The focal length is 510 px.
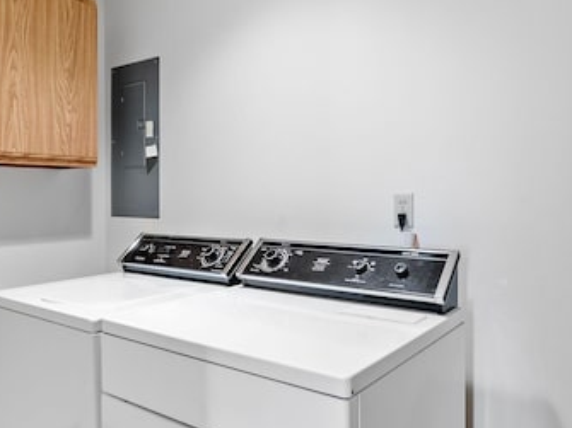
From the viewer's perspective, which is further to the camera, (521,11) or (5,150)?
(5,150)

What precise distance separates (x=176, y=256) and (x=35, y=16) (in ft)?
4.08

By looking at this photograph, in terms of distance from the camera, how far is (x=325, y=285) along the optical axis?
1.68 m

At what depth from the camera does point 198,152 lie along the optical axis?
7.76ft

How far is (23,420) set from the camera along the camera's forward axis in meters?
1.69

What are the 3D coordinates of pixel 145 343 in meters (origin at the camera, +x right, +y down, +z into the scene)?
(-0.36, 0.33, 1.31)

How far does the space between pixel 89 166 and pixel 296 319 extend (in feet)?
5.31

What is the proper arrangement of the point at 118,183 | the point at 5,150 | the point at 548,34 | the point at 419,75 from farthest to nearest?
the point at 118,183, the point at 5,150, the point at 419,75, the point at 548,34

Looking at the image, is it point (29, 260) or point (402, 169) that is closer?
point (402, 169)

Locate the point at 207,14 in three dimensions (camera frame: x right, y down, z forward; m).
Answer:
(-0.36, -0.91, 2.30)

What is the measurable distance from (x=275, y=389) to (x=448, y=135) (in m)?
1.00

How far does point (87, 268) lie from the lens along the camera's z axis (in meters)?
2.81

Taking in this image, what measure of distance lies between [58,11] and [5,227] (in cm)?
105

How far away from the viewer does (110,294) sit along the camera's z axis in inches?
71.8

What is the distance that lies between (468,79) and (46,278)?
7.24ft

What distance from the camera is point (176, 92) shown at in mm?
2450

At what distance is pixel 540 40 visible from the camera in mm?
1441

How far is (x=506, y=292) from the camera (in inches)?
59.9

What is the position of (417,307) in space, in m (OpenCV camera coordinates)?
(0.39, 0.28, 1.49)

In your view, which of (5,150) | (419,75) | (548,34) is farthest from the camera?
(5,150)

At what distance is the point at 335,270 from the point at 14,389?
113 cm

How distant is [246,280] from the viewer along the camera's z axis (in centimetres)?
188
